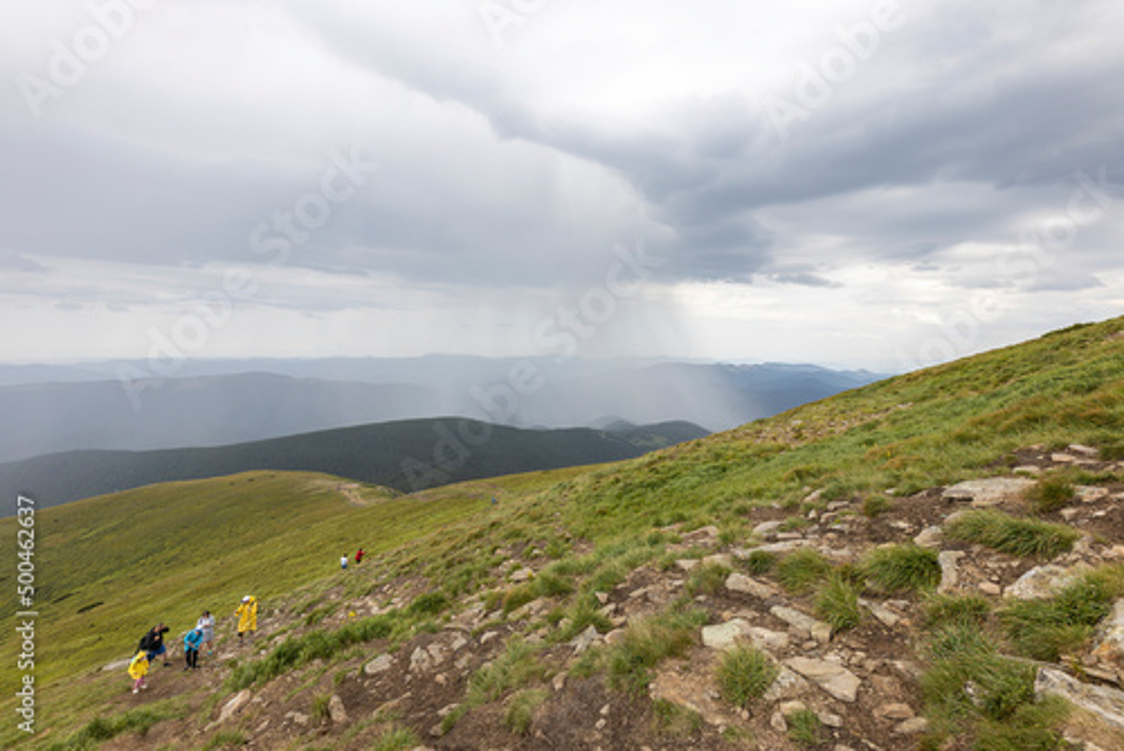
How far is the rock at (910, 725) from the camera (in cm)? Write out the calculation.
Opposite edges: (893, 730), (928, 722)
Physical span ≈ 39.1 cm
Apparent span = sqrt((928 - 893)^2 + (730 - 722)^2) = 36 px
Focal length ≈ 430 px
Depth = focal length * physical span / apparent span = 430 * 39.1 / 36 = 467.0 cm
